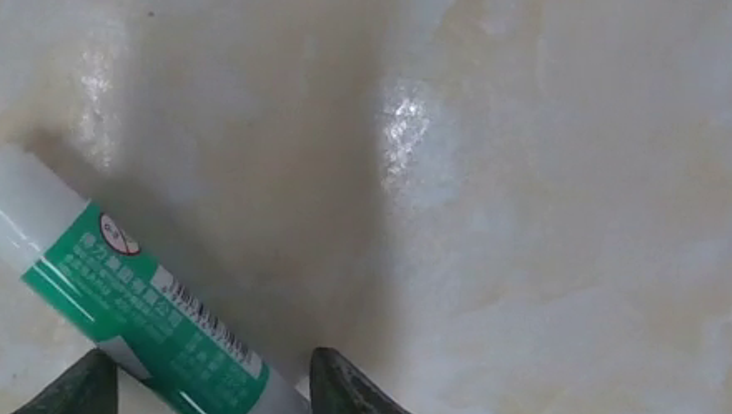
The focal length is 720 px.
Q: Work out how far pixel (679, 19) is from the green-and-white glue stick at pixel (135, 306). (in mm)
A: 109 mm
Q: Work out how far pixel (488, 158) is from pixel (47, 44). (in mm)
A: 84 mm
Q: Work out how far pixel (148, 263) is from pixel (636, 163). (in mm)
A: 93 mm
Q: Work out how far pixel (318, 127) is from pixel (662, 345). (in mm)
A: 86 mm
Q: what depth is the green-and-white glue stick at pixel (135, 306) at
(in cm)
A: 12.2 cm
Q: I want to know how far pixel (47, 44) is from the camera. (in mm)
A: 124 mm
